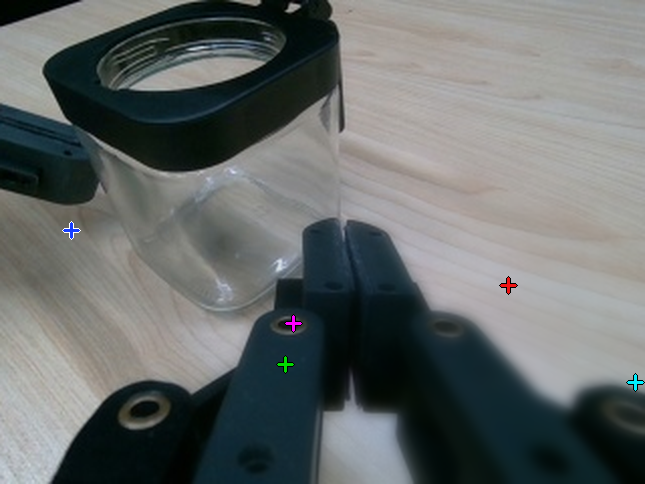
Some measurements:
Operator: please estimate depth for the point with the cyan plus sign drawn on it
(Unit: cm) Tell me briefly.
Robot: 13.9 centimeters, roughly.
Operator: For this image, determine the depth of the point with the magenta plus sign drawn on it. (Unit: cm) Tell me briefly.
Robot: 7.4 centimeters, roughly.
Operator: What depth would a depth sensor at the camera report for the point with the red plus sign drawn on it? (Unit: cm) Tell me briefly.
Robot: Somewhere near 16.5 centimeters.
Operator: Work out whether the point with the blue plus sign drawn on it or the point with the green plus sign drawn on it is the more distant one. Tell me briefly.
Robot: I think the point with the blue plus sign drawn on it.
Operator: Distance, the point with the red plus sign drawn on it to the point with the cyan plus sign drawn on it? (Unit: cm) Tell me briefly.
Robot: The distance is about 4.7 centimeters.
